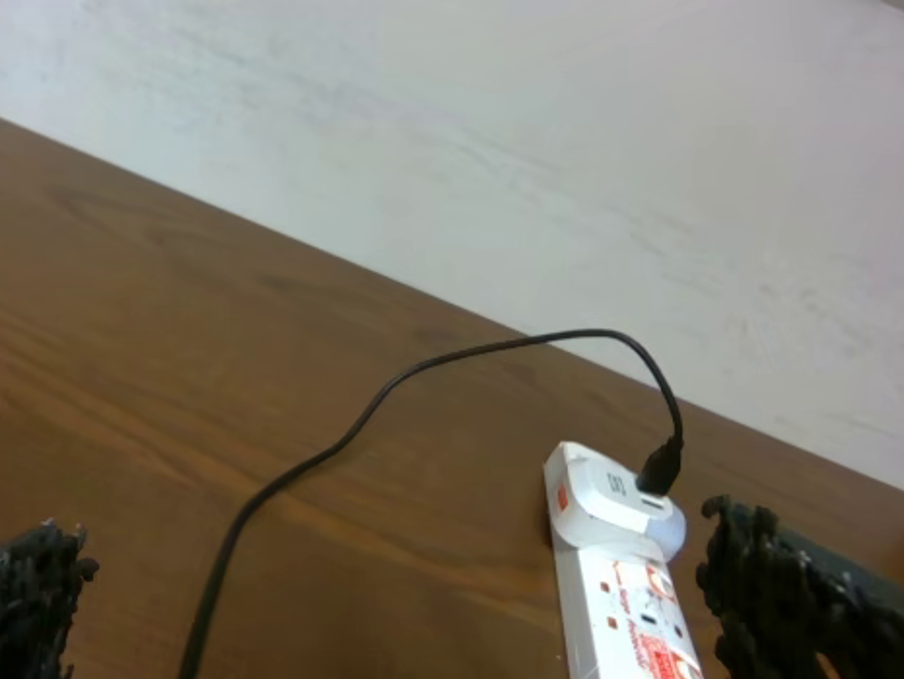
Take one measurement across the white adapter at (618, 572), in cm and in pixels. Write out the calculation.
Real span ≈ 5.8 cm
Edge pixels: (559, 580), (665, 566)
Span in pixels = √((665 − 559)² + (580 − 566)²) = 107 px
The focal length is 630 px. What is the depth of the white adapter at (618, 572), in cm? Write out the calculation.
Distance = focal length × real span / span in pixels = 630 × 5.8 / 107 = 34.1 cm
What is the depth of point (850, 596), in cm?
7.0
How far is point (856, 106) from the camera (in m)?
0.498
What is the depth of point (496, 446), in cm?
43.5
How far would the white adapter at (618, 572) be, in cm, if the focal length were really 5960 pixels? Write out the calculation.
Distance = focal length × real span / span in pixels = 5960 × 5.8 / 107 = 323.1 cm
